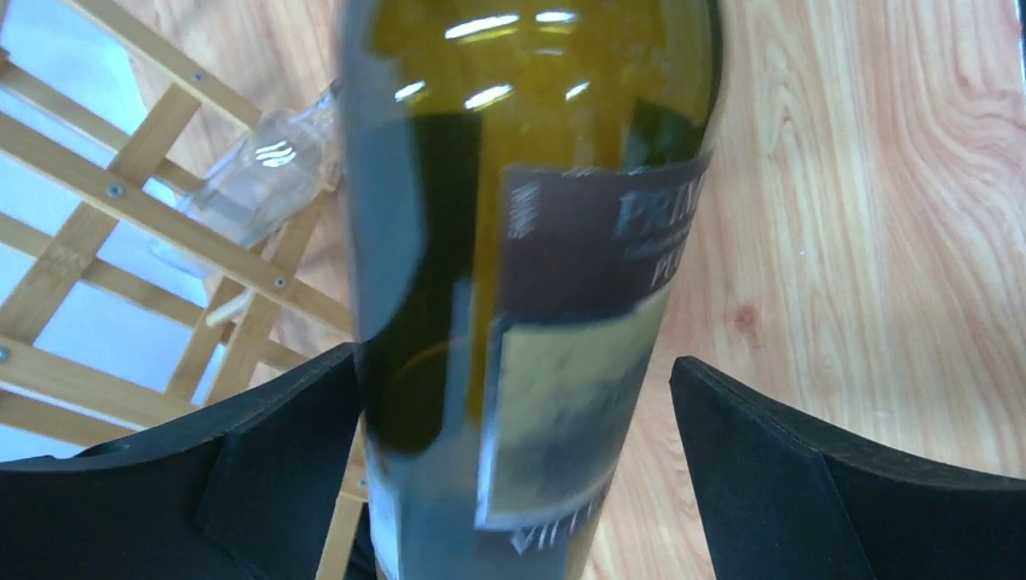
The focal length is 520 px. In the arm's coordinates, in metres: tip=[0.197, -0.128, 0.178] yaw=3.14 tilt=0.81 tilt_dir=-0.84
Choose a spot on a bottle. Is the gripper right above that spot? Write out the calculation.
Bottle: at (276, 168)
Spot straight below the gripper: (519, 360)
Error right in the image ~ -0.258 m
Error up in the image ~ 0.037 m
Image right, in the arm's axes = (cos(yaw), sin(yaw)) = (cos(3.14), sin(3.14)) = (-1.000, 0.002)
Image up, in the arm's axes = (-sin(yaw), cos(yaw)) = (-0.002, -1.000)
Move = error right * image right + error up * image up = -0.258 * (-1.000, 0.002) + 0.037 * (-0.002, -1.000) = (0.258, -0.038) m
Target = tip + move = (0.197, -0.128) + (0.258, -0.038) = (0.455, -0.166) m
Length of the move = sqrt(0.258**2 + (-0.038)**2) = 0.261 m
Lined up (within 0.02 m)? 0.261 >= 0.02, so no
